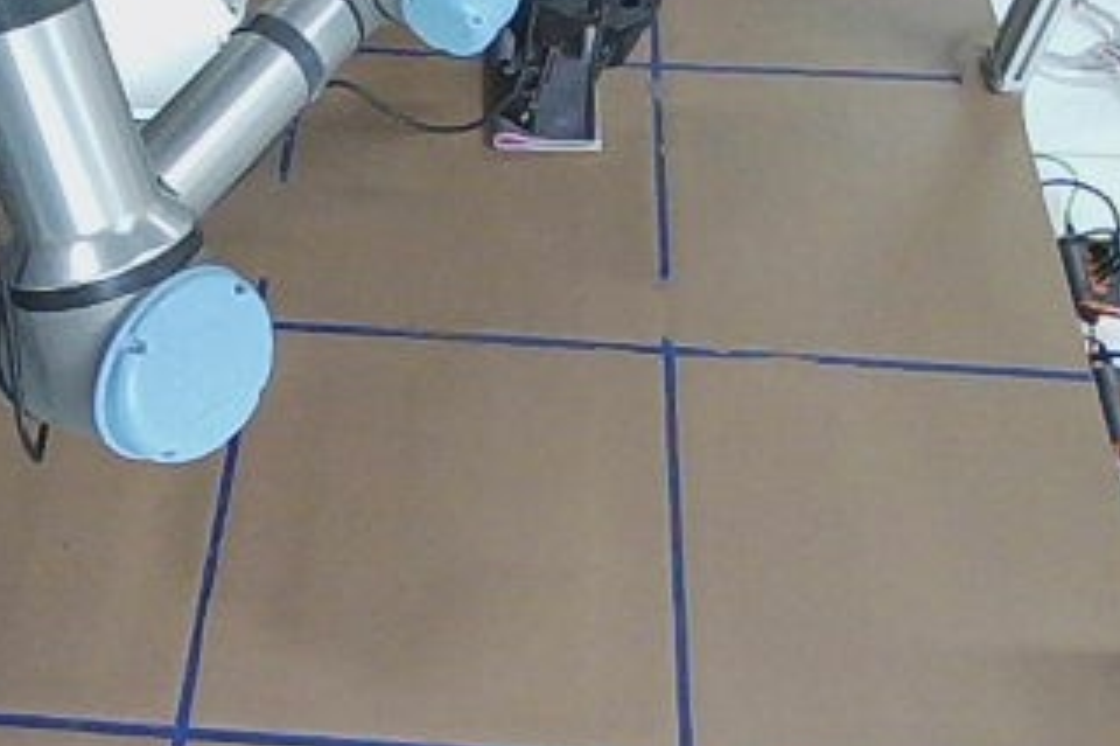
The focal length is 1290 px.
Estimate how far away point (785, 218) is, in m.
1.335
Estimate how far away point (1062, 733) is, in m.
1.019
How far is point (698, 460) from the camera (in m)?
1.166
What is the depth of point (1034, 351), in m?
1.233
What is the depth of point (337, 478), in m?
1.153
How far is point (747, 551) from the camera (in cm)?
111.5
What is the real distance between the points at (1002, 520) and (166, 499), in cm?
73.4
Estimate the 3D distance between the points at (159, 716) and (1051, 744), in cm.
70.4
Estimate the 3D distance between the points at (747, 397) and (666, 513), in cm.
15.2
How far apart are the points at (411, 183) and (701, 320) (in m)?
0.333
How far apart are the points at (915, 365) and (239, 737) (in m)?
0.709
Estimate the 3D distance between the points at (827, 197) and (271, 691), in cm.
76.5
